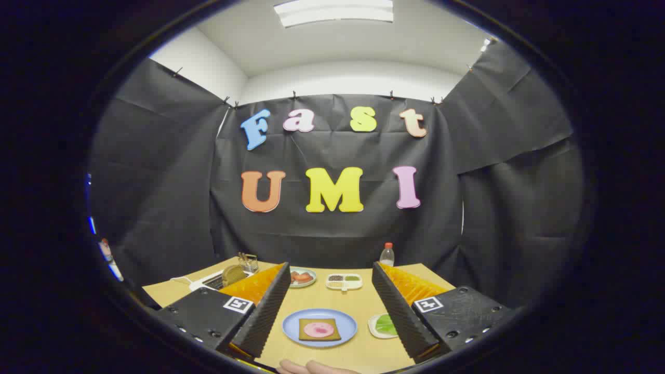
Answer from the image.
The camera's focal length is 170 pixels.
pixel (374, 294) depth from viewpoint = 0.523 m
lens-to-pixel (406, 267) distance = 0.770 m
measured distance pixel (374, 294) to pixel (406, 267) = 0.338 m
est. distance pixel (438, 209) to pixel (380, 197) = 0.411 m
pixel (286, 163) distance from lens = 1.071 m
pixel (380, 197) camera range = 1.015 m
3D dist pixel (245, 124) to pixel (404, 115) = 1.272 m
